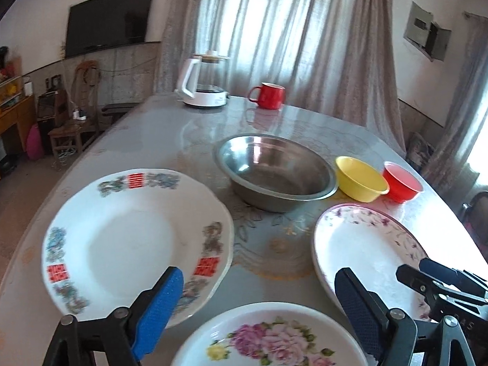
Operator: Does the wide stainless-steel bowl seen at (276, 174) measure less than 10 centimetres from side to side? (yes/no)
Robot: No.
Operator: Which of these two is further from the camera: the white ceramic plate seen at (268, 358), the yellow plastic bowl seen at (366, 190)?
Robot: The yellow plastic bowl.
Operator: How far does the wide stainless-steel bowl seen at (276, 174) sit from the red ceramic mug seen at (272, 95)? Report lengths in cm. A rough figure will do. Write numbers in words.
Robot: Forty-four centimetres.
